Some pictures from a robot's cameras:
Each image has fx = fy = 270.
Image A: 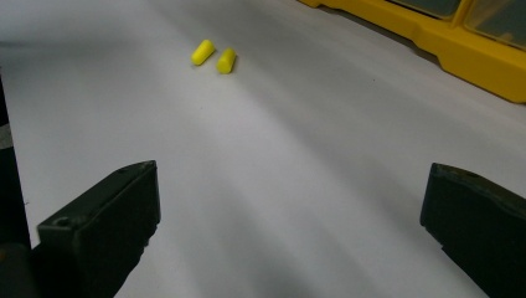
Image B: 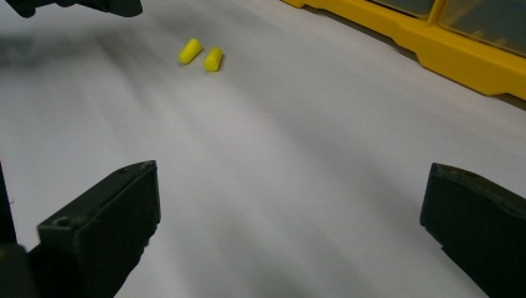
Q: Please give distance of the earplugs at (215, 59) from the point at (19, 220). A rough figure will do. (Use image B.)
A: 173 millimeters
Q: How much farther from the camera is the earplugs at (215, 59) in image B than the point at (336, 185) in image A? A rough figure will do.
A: 74 millimeters
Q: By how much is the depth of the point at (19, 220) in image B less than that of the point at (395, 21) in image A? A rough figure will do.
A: 50 millimeters
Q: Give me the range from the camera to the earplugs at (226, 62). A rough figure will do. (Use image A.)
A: 223 millimeters
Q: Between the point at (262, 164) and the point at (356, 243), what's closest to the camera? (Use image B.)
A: the point at (356, 243)
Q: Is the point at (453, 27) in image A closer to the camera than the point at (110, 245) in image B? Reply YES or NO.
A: NO
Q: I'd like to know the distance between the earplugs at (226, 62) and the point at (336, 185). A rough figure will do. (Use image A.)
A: 136 millimeters
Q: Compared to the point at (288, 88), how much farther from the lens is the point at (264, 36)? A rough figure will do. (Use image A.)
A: 49 millimeters
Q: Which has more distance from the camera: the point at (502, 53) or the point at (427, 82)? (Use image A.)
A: the point at (427, 82)
